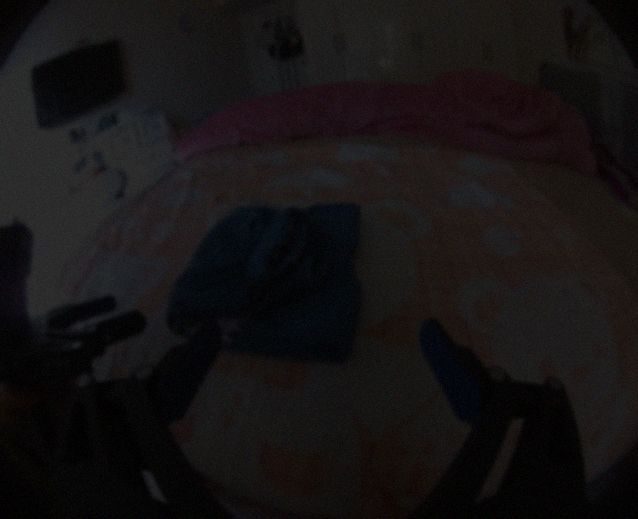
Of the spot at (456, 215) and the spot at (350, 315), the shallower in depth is the spot at (350, 315).
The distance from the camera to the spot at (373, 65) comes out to 195.7 cm.
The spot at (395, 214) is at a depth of 35.2 cm.
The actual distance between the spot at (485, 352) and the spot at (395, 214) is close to 23.9 cm.
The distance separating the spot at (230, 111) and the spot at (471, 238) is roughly 98.6 cm.
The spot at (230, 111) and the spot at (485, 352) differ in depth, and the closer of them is the spot at (485, 352).
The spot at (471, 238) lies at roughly 28.7 cm from the camera.
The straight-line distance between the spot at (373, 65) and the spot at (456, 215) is 253.7 cm.
